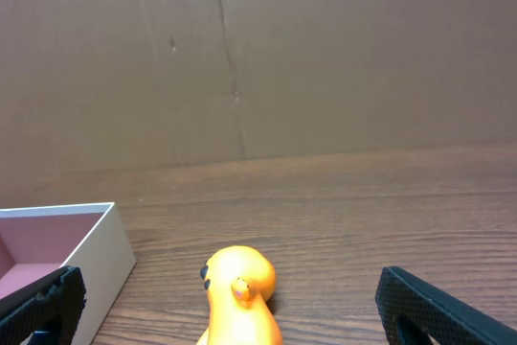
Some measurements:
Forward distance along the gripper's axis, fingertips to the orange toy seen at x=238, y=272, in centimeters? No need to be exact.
14 centimeters along the approach axis.
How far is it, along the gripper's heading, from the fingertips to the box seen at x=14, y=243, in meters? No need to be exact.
0.26 meters from the fingertips.
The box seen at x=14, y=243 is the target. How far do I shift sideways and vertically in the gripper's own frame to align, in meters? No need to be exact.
It's 0.28 meters left and 0.19 meters down in the gripper's frame.
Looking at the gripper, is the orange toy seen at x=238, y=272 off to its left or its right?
It's right for the orange toy seen at x=238, y=272.
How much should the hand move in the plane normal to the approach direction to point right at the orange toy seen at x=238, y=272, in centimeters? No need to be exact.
Go 1 centimeter right and 13 centimeters down.
